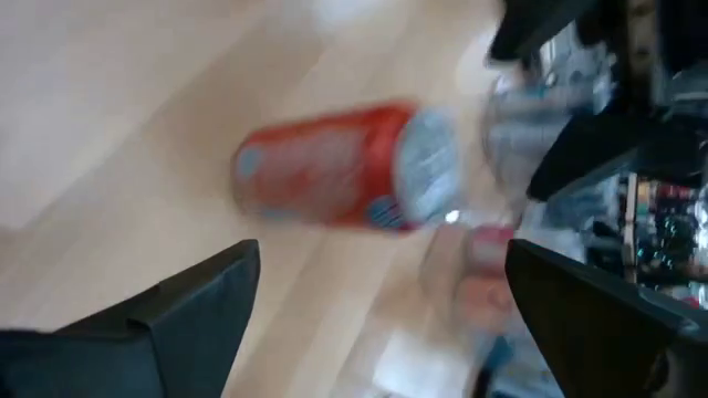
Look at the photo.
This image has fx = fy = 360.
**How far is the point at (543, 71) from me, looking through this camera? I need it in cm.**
51.8 centimetres.

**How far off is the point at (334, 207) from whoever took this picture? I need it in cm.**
16.8 centimetres.

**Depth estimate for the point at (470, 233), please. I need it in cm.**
47.9 centimetres.

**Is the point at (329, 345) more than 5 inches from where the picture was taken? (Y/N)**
Y.

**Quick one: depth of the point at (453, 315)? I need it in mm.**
452 millimetres.

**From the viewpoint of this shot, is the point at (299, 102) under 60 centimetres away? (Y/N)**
Y.

